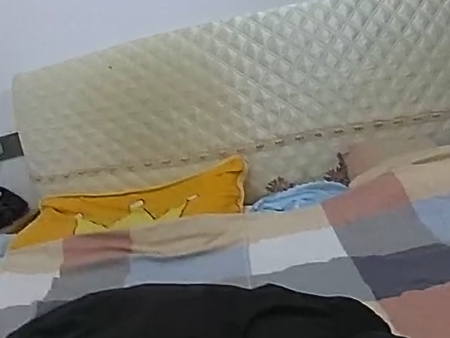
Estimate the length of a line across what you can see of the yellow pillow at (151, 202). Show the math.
Real size ≈ 63.1 cm
Edge pixels: (20, 232), (242, 183)
Size in pixels = √((242 − 20)² + (232 − 183)²) = 227 px
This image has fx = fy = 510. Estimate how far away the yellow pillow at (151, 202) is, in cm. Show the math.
Depth = focal length × real size ÷ size in pixels = 510 × 63.1 ÷ 227 = 141.8 cm
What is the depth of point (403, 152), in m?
1.169
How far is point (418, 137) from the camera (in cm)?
128.6
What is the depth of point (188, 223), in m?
1.163
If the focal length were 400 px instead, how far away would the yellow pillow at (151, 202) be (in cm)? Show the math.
Depth = focal length × real size ÷ size in pixels = 400 × 63.1 ÷ 227 = 111.2 cm
